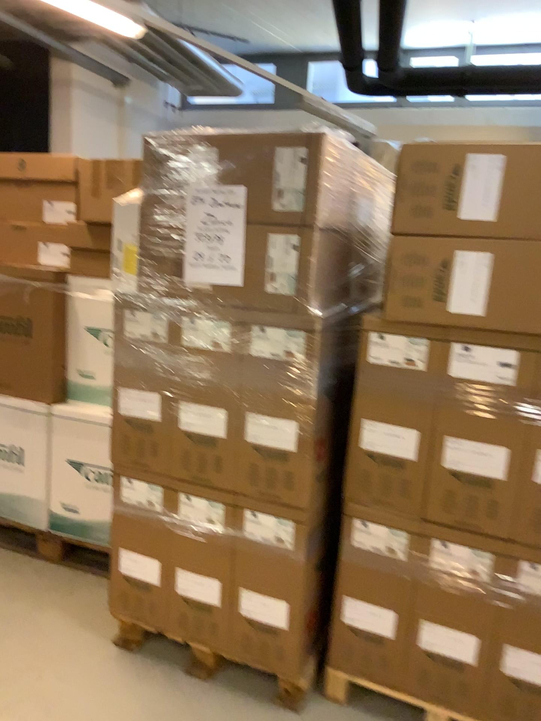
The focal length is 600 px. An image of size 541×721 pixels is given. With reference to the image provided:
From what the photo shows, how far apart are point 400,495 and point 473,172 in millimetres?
1002

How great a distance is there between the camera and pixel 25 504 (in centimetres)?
290

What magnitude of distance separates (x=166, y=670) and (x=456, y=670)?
102 cm

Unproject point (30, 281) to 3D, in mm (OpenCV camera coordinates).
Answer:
(-1085, -323, 2725)

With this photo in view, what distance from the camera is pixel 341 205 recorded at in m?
2.00

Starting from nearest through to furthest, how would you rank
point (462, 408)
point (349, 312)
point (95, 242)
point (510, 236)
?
point (510, 236)
point (462, 408)
point (349, 312)
point (95, 242)

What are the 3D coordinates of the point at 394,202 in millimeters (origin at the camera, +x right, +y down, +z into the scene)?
(370, -444, 1774)

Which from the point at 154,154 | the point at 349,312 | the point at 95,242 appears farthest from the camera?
the point at 95,242

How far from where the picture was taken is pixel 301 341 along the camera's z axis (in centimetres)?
183

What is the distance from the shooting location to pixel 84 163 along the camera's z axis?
2578mm

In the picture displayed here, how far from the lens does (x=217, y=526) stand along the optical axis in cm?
206

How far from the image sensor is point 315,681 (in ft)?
7.21

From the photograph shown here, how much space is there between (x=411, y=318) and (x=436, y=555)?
0.75m

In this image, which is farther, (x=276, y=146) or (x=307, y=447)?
(x=307, y=447)

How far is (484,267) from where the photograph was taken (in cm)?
170

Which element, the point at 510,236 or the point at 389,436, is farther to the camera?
the point at 389,436

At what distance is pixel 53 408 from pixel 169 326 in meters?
1.07

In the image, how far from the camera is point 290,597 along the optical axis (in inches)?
78.8

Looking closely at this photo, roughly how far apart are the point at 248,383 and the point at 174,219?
0.57m

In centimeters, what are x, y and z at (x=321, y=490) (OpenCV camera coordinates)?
(19, 50, 216)

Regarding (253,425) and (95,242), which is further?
(95,242)

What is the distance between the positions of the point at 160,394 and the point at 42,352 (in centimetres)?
102

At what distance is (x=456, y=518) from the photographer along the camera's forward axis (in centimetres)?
185
